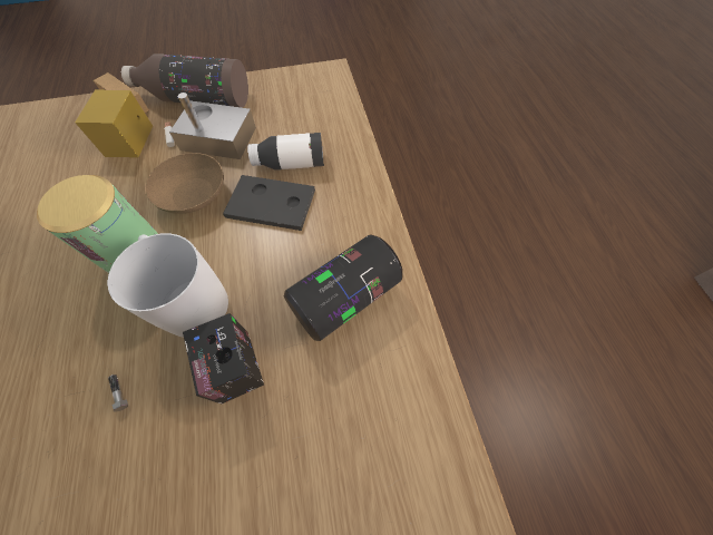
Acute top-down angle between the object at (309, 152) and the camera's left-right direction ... 6°
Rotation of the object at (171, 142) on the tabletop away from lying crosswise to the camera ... 71°
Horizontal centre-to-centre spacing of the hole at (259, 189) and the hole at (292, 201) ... 5 centimetres
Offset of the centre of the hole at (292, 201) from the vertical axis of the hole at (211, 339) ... 21 centimetres
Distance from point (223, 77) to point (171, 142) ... 13 centimetres
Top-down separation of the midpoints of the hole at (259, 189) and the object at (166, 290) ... 18 centimetres
